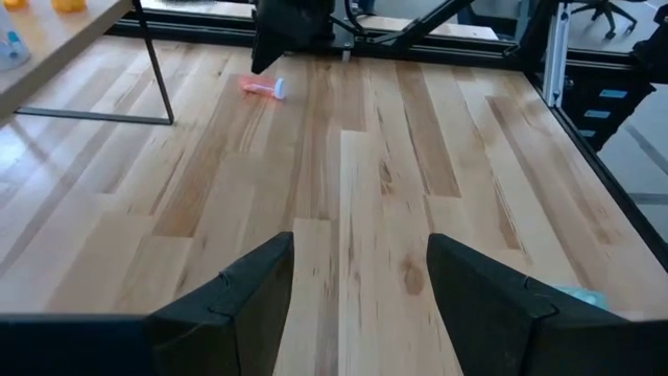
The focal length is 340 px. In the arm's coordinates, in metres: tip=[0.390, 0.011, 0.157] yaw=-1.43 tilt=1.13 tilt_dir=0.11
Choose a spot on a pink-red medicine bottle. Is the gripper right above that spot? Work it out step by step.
Pink-red medicine bottle: at (267, 87)
Spot straight below the gripper: below the image
Gap right in the image ≈ -0.097 m
Gap up in the image ≈ 0.371 m
Image right, in the arm's axes = (cos(yaw), sin(yaw)) = (cos(-1.43), sin(-1.43)) = (0.140, -0.990)
Image up, in the arm's axes = (-sin(yaw), cos(yaw)) = (0.990, 0.140)
Move = gap right × image right + gap up × image up = -0.097 × (0.140, -0.990) + 0.371 × (0.990, 0.140) = (0.354, 0.148) m
Target = tip + move = (0.390, 0.011) + (0.354, 0.148) = (0.744, 0.159) m
Distance to move = √(0.354² + 0.148²) = 0.384 m
Lined up (within 0.02 m)? 0.384 ≥ 0.02, so no
